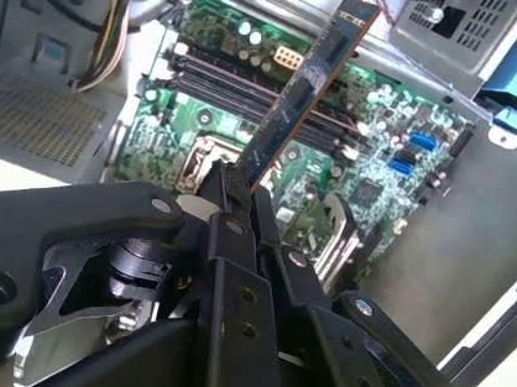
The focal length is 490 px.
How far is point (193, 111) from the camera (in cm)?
37.1
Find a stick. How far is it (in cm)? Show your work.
Position in the image: (308, 88)
Opposite edges: (246, 175), (364, 3)
Size in pixels = sqrt((364 - 246)^2 + (175 - 3)^2) = 209 px
True size ≈ 6.1 cm
Distance = focal length * true size / size in pixels = 490 * 6.1 / 209 = 14.3 cm
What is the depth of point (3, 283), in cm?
7.1
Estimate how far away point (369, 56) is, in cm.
35.8
